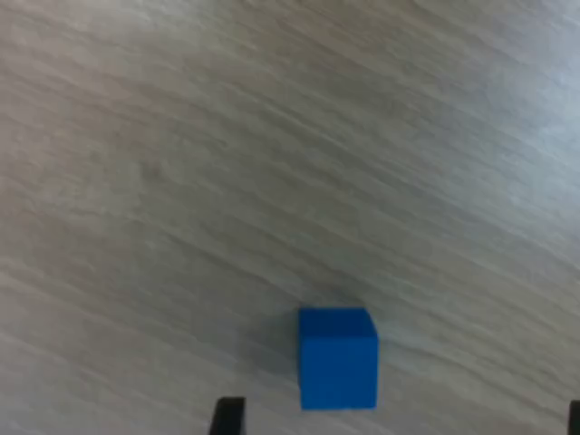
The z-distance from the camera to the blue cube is 18 centimeters.
